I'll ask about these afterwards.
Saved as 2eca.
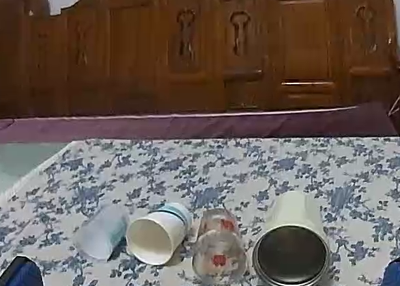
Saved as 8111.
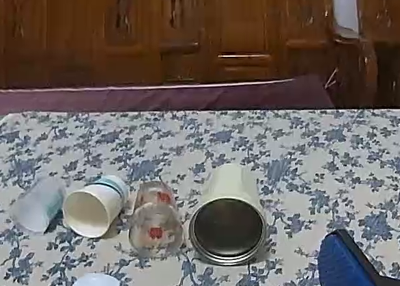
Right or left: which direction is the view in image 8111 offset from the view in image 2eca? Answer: right
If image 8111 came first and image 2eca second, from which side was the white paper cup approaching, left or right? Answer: left
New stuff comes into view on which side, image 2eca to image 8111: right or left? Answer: right
